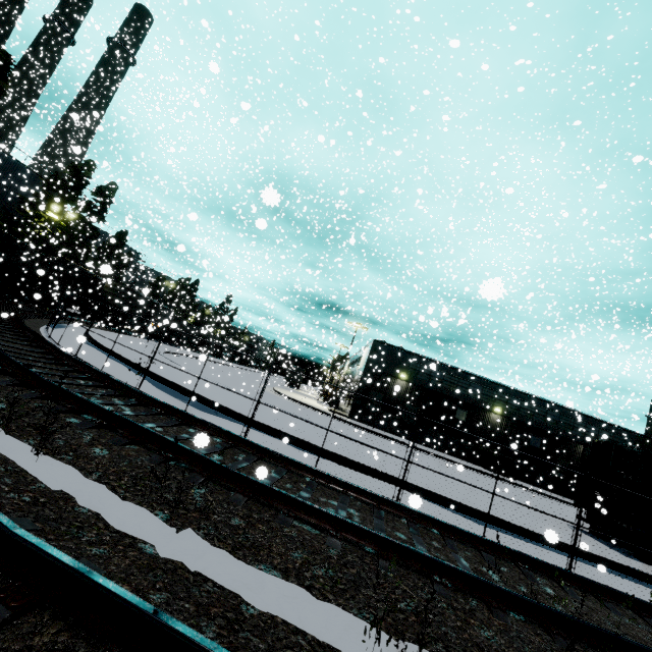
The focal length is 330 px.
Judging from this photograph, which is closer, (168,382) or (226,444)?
(226,444)

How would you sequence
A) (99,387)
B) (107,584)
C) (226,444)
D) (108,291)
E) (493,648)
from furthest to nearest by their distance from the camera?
1. (108,291)
2. (99,387)
3. (226,444)
4. (493,648)
5. (107,584)

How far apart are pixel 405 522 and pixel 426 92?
9.97m

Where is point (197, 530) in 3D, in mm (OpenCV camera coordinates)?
(-1425, 2259, 3605)

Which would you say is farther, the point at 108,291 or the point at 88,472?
the point at 108,291

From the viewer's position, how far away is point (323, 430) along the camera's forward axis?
1498 cm

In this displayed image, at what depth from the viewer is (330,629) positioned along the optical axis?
112 inches

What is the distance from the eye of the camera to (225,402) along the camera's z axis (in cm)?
1258

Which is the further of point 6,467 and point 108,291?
point 108,291

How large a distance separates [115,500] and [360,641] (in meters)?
2.88

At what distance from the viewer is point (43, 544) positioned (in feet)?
7.07

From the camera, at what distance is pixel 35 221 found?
32.7 metres

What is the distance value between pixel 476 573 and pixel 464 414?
2845 centimetres

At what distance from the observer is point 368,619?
10.3ft

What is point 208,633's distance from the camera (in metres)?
2.25

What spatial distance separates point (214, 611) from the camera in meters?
2.51

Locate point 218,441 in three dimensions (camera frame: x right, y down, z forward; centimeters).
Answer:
(-232, 250, 704)

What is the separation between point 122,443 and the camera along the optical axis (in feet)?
16.1

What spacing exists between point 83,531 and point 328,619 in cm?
233

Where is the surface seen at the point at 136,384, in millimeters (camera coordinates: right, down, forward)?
(-6274, 1934, 10766)

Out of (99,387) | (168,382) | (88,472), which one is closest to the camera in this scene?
(88,472)

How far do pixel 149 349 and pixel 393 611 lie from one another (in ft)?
88.5

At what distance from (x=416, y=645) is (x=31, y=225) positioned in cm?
4400
